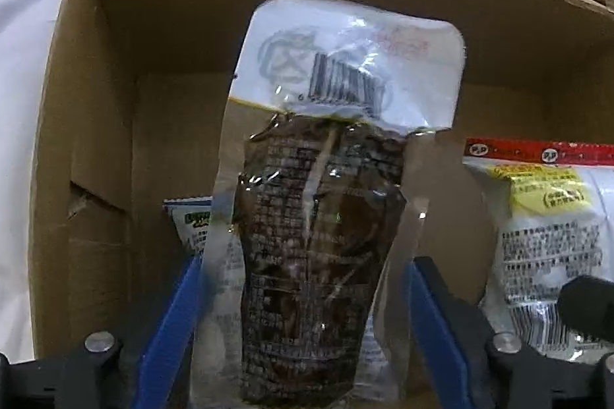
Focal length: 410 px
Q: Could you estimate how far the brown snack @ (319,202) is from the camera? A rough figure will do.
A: 0.11 metres
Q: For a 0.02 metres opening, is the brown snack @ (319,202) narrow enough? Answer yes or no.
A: no
